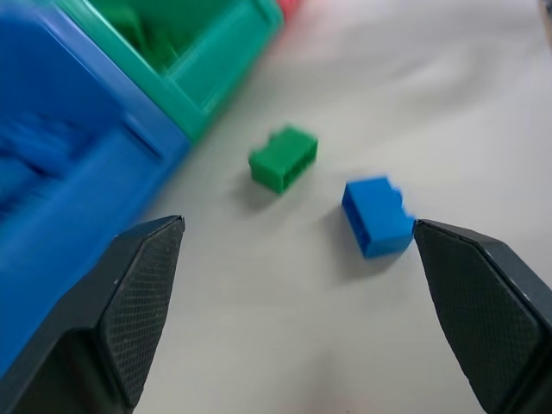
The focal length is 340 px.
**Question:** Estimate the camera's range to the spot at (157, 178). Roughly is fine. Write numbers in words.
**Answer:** one hundred thirty-nine millimetres

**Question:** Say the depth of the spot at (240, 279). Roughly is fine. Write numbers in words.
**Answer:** one hundred forty-nine millimetres

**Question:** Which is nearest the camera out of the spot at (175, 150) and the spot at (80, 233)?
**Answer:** the spot at (80, 233)

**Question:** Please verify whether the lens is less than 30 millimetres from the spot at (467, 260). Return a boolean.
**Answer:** false

